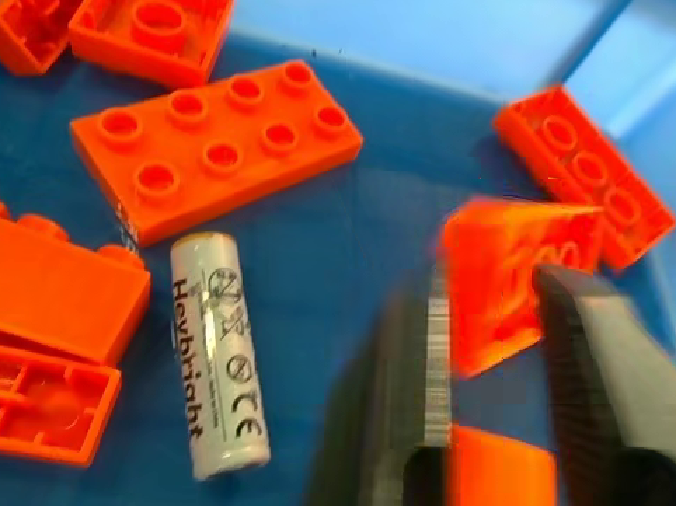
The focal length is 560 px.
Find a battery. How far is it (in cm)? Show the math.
Pixel: (212, 331)
Edges: (197, 235), (233, 470)
Span in the image = √((233 - 197)² + (470 - 235)²) = 238 px
True span ≈ 4.9 cm
Depth = focal length · true span / span in the image = 560 · 4.9 / 238 = 11.5 cm
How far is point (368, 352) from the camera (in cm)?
7.3
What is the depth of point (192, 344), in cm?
10.9
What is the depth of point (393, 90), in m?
0.18
